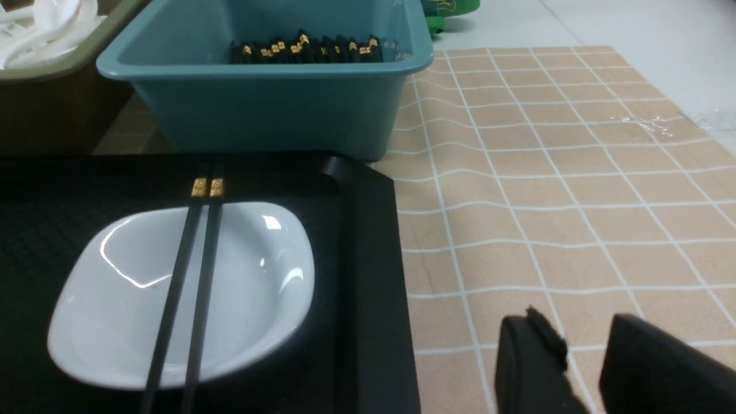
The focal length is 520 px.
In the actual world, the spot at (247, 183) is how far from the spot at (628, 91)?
38.3 cm
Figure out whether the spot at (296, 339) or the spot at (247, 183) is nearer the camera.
the spot at (296, 339)
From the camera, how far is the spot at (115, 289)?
28.5 cm
